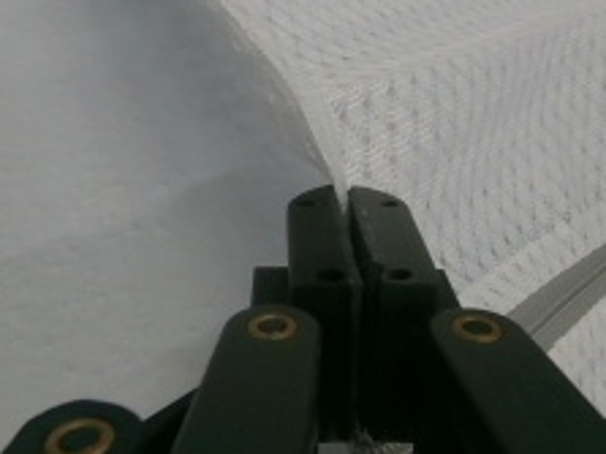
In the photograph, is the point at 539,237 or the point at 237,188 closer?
the point at 237,188

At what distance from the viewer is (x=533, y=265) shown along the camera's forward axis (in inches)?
6.75

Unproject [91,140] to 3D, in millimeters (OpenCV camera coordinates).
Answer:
(-46, -19, 128)

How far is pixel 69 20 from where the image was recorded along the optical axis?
0.137 m

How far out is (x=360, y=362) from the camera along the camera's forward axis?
8.7 cm

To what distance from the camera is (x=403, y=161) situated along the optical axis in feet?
0.535

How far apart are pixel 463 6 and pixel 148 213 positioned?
13.7 centimetres

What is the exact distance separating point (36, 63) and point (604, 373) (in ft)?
0.546

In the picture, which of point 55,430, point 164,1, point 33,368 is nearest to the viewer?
point 55,430

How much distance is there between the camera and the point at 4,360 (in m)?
0.104

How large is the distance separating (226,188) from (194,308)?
0.030 meters

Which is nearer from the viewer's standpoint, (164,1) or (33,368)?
(33,368)

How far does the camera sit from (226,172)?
137mm

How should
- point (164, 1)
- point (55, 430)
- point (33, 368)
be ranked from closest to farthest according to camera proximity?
point (55, 430) < point (33, 368) < point (164, 1)

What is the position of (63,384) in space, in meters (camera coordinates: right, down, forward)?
(-0.044, 0.029, 0.106)

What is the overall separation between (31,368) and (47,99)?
0.058 meters

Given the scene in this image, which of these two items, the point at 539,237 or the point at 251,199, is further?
the point at 539,237

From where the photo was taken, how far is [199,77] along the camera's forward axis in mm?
146

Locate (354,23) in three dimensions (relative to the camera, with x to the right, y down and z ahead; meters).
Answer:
(0.015, -0.061, 0.179)

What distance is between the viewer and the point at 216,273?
4.99 inches

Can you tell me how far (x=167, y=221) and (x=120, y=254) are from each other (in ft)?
0.041

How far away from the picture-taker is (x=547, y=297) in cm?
16.8

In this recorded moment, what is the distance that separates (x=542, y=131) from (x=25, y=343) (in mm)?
165
